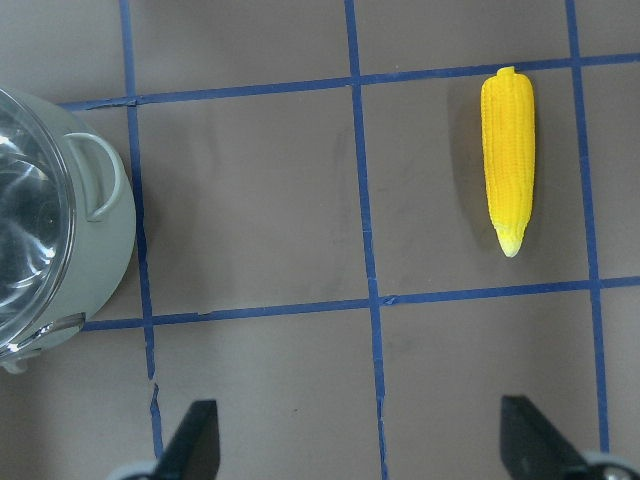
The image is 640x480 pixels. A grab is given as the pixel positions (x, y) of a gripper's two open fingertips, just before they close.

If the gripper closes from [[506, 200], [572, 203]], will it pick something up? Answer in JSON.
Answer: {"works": false, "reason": "finger_hits_object"}

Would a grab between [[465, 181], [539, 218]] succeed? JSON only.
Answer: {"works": true}

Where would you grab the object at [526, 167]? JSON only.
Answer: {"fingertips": [[470, 165], [536, 162]]}

